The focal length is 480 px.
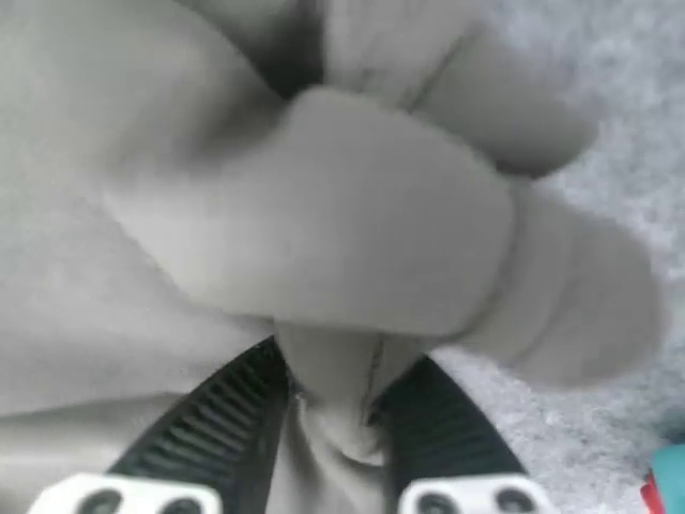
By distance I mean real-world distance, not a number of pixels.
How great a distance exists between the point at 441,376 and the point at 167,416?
0.190 ft

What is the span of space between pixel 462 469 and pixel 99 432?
126 millimetres

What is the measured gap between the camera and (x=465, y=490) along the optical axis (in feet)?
0.247

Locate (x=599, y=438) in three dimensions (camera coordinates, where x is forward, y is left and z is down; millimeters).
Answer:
(139, -71, 52)

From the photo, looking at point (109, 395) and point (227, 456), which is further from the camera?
point (109, 395)

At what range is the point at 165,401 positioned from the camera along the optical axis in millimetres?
155

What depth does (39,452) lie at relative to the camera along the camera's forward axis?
0.157 meters

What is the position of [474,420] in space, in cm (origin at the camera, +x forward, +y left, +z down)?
(9.4, -2.4, 3.2)

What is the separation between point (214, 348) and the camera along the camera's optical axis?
14.9 cm

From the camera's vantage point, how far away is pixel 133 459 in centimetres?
8.1

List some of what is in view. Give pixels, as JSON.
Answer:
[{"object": "olive shirt", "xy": [322, 214]}]

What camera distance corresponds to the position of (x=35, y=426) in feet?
0.513

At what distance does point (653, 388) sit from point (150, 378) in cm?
14.4

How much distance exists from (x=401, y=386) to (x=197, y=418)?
0.141 feet

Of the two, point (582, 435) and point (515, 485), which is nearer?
point (515, 485)

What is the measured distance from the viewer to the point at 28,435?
156 millimetres

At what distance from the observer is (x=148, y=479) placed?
0.253 feet

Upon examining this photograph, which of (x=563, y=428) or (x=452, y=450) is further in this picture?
(x=563, y=428)
